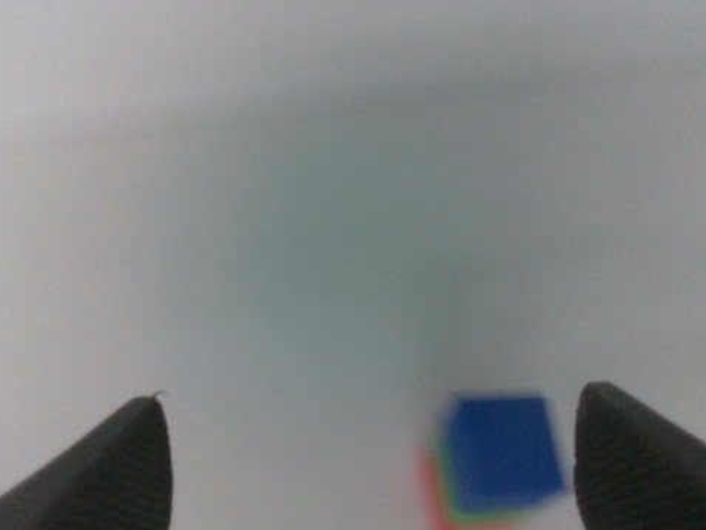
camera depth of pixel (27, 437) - 47.5 centimetres
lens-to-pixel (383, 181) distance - 58.9 centimetres
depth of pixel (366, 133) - 61.1 centimetres
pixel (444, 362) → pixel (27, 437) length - 30.8 centimetres
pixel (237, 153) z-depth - 59.3 centimetres
